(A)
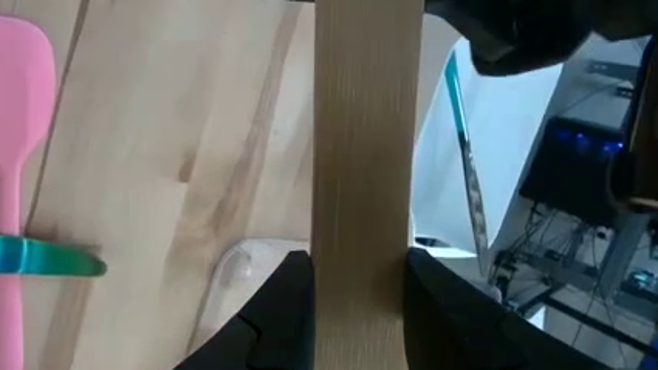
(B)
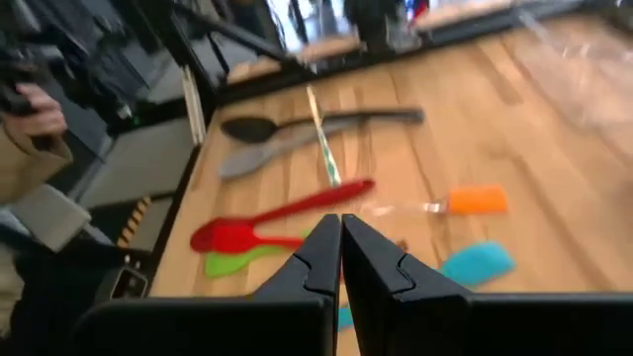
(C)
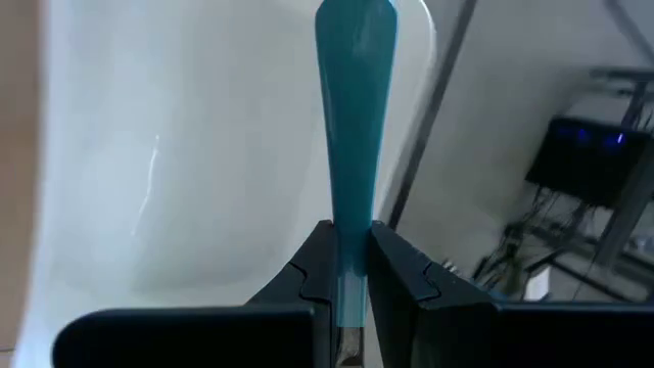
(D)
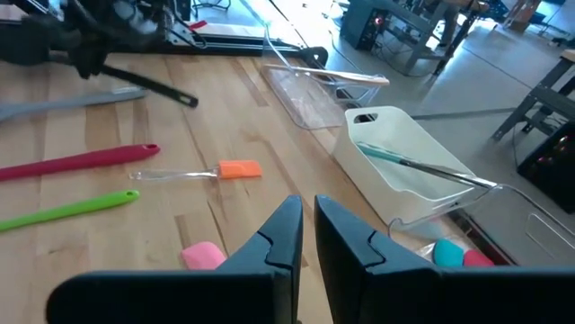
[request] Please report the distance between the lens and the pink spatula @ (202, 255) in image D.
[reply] 12.6 inches
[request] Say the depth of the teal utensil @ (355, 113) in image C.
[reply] 3.2 inches
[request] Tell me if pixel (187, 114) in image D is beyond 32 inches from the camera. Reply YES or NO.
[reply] NO
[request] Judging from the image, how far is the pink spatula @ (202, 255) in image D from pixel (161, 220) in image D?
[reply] 2.7 inches
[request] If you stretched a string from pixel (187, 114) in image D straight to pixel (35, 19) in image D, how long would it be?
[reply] 8.6 inches
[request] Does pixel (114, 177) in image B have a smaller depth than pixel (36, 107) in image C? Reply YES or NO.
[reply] NO
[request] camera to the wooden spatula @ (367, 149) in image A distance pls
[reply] 3.9 inches
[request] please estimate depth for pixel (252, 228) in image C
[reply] 8.6 inches
